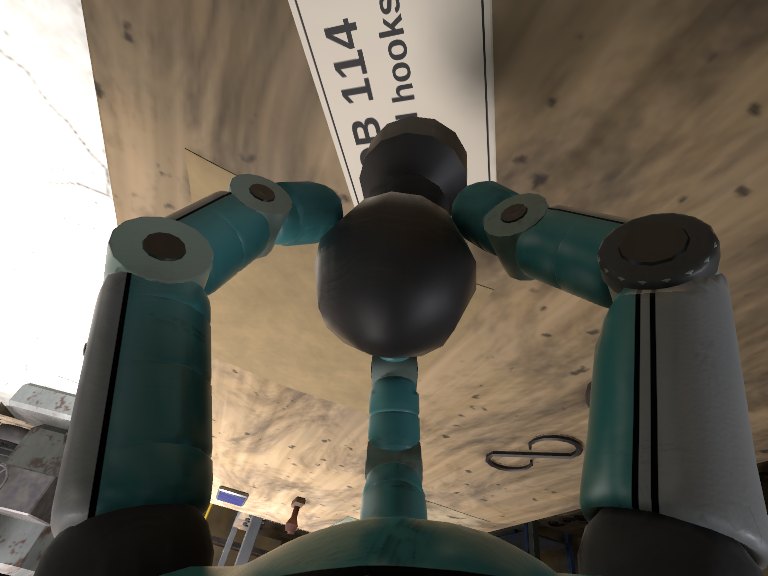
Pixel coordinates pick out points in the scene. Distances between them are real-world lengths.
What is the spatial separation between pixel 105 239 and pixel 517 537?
3.550 m

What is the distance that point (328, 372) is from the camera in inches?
19.37

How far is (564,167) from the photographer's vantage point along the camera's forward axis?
0.253 m

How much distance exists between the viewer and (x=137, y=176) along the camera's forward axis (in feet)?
1.048

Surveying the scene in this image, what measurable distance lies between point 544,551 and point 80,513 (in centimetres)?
427.9

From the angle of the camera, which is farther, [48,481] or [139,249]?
[48,481]

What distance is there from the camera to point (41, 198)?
1.646 m

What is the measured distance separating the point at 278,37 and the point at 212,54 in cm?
4.5

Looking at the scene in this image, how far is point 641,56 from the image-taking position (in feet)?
0.668

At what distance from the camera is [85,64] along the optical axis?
46.90 inches

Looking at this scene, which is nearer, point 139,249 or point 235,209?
point 139,249

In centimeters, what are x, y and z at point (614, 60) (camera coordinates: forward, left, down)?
(20.7, -11.9, -11.8)

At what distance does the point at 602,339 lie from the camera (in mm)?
67

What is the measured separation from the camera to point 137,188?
0.329 metres

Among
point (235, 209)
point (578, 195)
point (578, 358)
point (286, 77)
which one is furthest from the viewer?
point (578, 358)

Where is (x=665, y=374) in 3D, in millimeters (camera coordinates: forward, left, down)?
(55, -39, 12)

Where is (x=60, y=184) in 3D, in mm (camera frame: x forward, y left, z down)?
(1569, 1268, -406)

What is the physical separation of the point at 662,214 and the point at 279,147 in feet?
0.831

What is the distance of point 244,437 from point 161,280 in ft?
2.400

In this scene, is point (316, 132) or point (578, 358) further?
point (578, 358)

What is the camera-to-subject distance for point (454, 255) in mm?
106

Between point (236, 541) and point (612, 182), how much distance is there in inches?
218.04

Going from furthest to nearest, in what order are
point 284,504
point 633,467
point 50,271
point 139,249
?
point 50,271 > point 284,504 > point 139,249 > point 633,467
